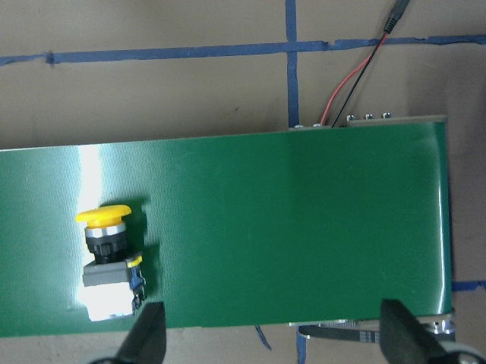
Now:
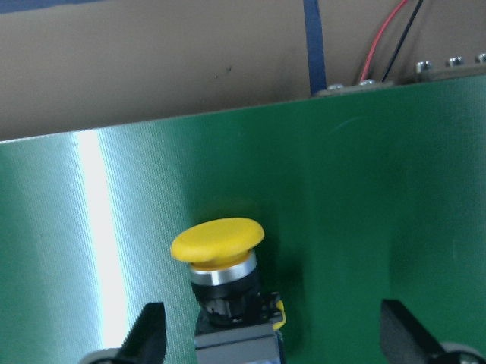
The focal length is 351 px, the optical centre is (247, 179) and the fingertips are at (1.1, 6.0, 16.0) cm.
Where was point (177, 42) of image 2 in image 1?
[203, 90]
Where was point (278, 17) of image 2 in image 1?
[270, 78]
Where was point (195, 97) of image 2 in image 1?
[213, 125]
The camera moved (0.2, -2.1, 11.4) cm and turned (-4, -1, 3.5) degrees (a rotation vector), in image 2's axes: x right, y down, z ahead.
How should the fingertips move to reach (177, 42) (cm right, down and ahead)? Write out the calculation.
In image 1: (203, 90)
Lens distortion: small
Without the rotation = (203, 90) rotated by (4, 1, -3.5) degrees = (202, 66)
Parallax in x = 202 - 177 = 25 px
Pixels from centre = 202 - 247 = -45 px
Depth = (focal length * move right - pixels from centre * move ahead) / parallax = (351 * 0.2 - (-45) * 11.4) / 25 = (70.2 - (-513)) / 25 = 583.2 / 25 = 23.3 cm
Right of the camera = (x - centre x) * depth / focal length = (177 - 247) * 23.3 / 351 = -4.6 cm
Down from the camera = (y - centre y) * depth / focal length = (42 - 179) * 23.3 / 351 = -9.1 cm
From the fingertips = (right, down, depth) - fingertips = (-4.6, -9.1, 23.3) - (1.1, 6.0, 16.0) = (-5.7, -15.1, 7.3) cm
Between the fingers? no
